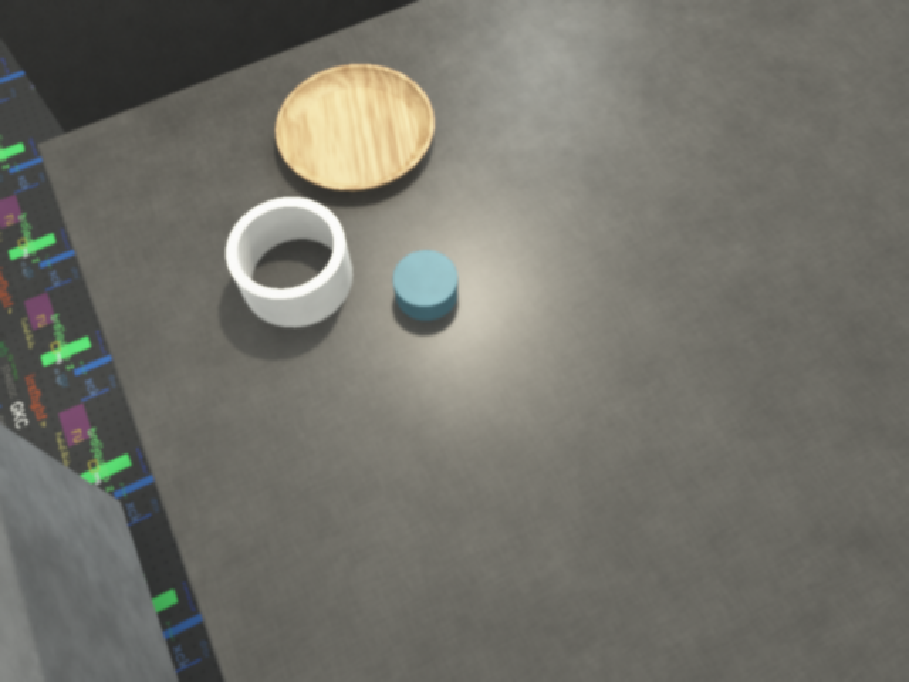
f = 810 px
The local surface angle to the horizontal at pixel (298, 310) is 90 deg.
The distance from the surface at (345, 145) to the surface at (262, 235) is 12.3cm.
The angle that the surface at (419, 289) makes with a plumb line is 90 deg.
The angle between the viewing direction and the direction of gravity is 26 deg.
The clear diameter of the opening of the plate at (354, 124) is 13.4cm.
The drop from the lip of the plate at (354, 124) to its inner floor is 1.4cm.
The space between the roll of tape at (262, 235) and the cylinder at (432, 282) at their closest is 3.7cm.
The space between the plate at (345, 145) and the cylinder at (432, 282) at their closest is 7.7cm.
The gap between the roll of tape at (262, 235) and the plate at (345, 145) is 3.6cm.
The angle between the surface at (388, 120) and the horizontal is 0 deg.
